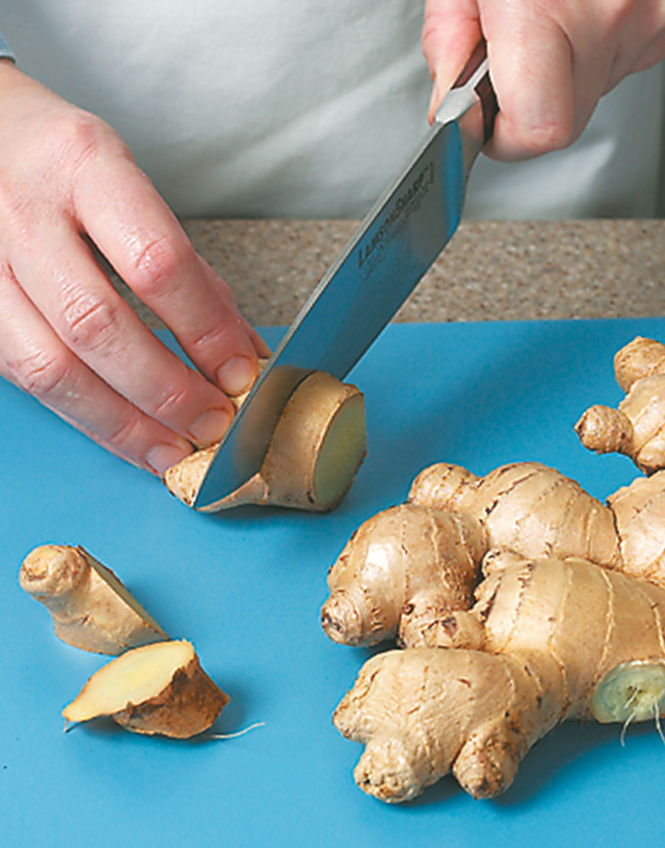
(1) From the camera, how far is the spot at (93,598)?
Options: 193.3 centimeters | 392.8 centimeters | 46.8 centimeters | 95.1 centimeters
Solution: 46.8 centimeters
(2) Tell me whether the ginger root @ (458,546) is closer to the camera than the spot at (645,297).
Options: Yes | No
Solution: Yes
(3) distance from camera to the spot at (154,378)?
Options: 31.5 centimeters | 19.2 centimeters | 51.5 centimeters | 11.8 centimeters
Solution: 51.5 centimeters
